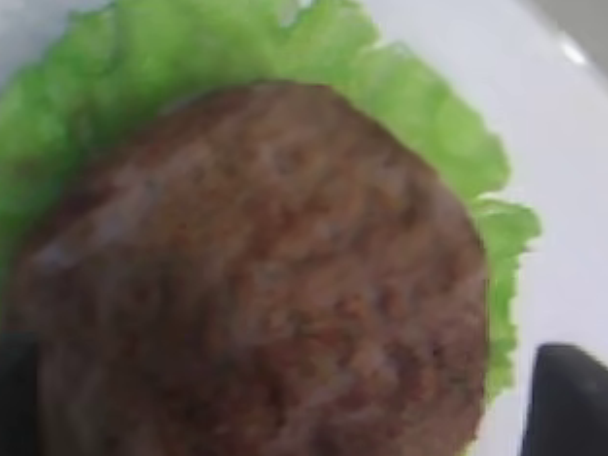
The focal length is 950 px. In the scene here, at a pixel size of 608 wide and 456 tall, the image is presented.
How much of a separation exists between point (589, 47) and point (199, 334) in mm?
133

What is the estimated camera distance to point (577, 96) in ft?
0.787

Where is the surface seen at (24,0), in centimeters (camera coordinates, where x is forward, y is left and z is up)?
(18.5, 5.5, 4.5)

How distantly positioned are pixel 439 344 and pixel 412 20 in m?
0.084

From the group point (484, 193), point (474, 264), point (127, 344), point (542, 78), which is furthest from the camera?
point (542, 78)

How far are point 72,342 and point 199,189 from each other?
0.109 ft

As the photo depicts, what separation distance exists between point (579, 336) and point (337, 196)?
10.4 centimetres

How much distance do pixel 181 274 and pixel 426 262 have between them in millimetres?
45

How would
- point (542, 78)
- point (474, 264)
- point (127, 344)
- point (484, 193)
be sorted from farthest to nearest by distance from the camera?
1. point (542, 78)
2. point (484, 193)
3. point (474, 264)
4. point (127, 344)

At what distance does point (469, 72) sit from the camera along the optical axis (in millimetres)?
227

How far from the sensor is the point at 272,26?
7.35 inches

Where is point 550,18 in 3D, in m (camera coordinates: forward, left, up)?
(0.233, -0.060, 0.051)

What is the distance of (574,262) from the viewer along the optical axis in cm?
24.1

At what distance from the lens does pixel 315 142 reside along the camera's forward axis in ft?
0.557

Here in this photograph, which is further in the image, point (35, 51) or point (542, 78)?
point (542, 78)

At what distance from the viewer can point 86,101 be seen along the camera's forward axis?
0.567 feet

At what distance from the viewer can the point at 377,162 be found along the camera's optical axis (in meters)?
0.173

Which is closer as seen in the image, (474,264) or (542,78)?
(474,264)

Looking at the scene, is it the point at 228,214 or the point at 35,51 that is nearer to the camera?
the point at 228,214

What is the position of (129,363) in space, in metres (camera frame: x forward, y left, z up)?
(0.157, 0.029, -0.022)

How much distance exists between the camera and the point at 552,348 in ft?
0.387

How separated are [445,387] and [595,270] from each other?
86mm

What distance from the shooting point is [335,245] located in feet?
0.542
